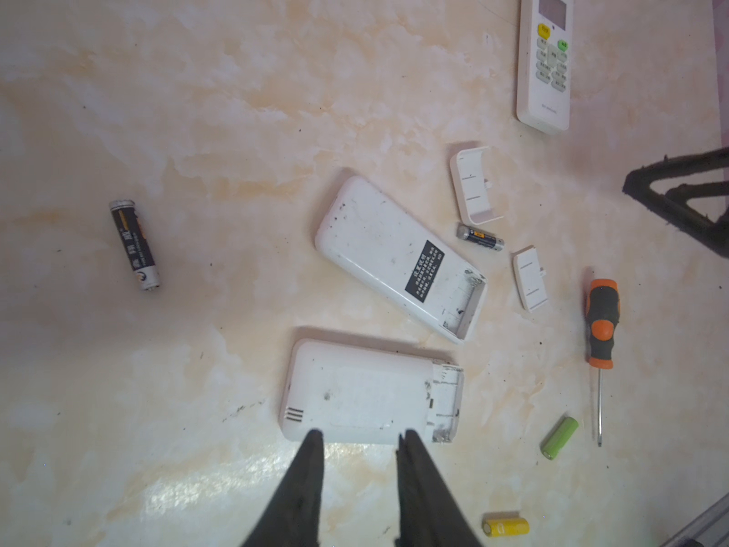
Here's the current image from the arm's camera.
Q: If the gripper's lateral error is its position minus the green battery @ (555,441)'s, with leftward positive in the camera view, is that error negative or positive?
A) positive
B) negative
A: A
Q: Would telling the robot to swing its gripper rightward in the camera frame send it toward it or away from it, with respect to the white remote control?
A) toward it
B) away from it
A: A
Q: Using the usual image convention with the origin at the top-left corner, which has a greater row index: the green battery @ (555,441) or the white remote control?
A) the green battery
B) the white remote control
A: A
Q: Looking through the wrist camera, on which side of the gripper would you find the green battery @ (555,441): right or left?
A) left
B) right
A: B
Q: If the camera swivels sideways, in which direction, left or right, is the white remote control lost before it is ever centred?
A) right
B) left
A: B
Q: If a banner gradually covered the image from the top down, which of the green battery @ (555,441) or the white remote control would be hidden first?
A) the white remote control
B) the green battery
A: A
